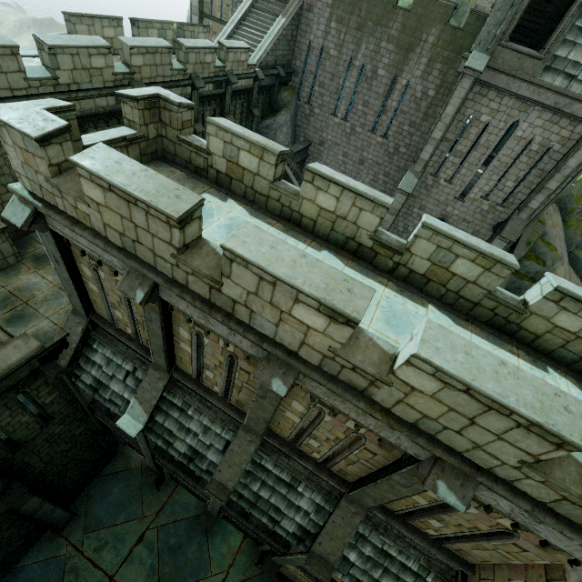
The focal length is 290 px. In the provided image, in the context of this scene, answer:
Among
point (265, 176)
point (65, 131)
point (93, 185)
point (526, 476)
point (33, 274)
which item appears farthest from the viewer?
point (33, 274)

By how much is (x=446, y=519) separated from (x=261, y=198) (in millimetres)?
8585

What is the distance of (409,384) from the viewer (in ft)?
13.5

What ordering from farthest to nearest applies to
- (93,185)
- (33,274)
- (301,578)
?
(301,578)
(33,274)
(93,185)

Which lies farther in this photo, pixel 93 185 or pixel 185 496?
pixel 185 496

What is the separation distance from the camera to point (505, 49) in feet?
45.4

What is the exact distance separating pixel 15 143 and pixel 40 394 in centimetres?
820

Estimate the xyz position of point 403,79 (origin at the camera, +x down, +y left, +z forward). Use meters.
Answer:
(-13.85, -7.36, 19.06)

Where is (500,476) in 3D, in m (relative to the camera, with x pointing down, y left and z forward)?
(2.75, -3.11, 4.32)

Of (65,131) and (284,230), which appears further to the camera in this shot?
(284,230)

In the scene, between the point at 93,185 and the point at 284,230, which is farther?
the point at 284,230

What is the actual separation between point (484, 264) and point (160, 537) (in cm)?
1777

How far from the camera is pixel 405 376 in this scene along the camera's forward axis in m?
4.04

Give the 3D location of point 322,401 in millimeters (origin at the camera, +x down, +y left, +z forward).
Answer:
(2256, -641, 5941)

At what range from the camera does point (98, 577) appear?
12531mm

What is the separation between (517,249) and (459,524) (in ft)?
70.1

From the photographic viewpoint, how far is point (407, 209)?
20312mm

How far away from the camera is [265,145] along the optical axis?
6719mm

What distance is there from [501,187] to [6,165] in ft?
76.0

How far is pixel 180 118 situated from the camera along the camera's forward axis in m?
7.47

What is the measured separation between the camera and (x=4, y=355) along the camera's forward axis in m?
7.94

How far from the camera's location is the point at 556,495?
4020 millimetres

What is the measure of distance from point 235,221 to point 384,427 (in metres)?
5.48
